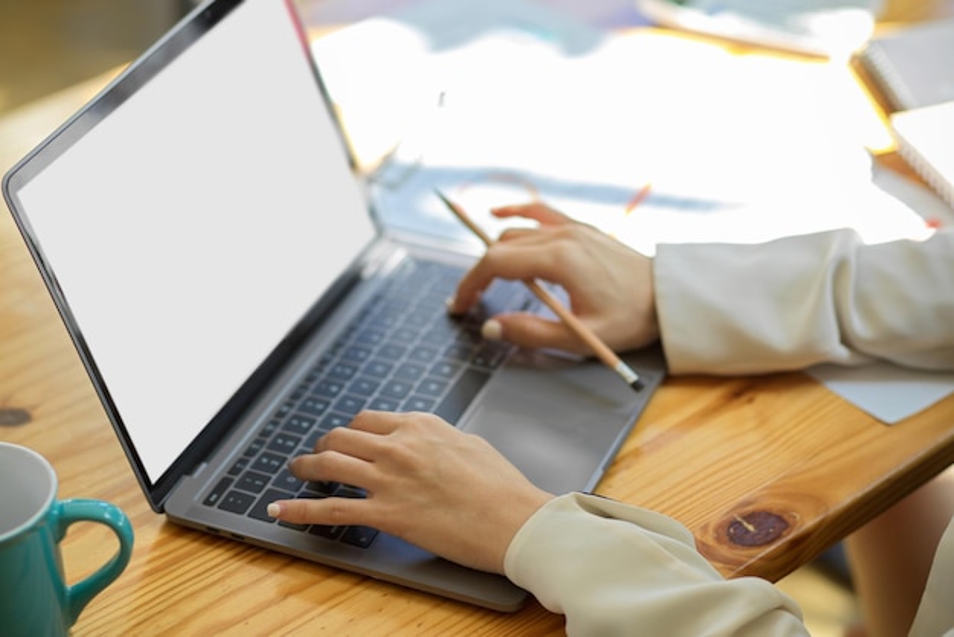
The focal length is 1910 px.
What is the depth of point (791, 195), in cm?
128.0
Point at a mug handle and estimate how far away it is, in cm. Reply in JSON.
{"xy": [107, 569], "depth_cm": 94.0}
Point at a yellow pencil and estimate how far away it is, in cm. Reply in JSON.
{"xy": [558, 308], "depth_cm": 113.5}
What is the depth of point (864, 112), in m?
1.360
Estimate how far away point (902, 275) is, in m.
1.135
